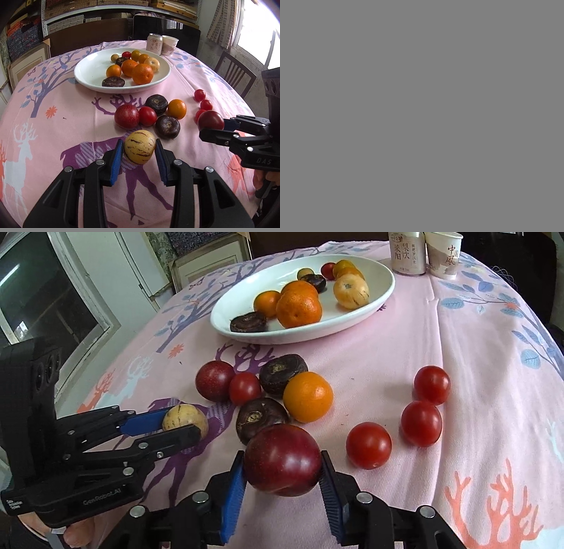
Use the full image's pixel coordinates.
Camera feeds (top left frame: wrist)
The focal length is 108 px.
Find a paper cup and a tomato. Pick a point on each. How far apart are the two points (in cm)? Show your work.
Paper cup: pixel (169, 45), depth: about 35.9 cm
Tomato: pixel (147, 116), depth: about 16.4 cm
Difference in the image plane: about 30.8 cm
Depth difference = 35.9 - 16.4 = 19.5 cm
Straight-line distance = sqrt(difference in the image plane^2 + depth difference^2) = sqrt(30.8^2 + 19.5^2) = 36.5 cm
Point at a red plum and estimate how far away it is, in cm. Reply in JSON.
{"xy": [126, 116], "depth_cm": 14.5}
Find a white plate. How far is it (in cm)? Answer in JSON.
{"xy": [87, 70], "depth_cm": 25.6}
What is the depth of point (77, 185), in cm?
6.0
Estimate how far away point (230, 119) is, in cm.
12.2
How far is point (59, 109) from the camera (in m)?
0.18
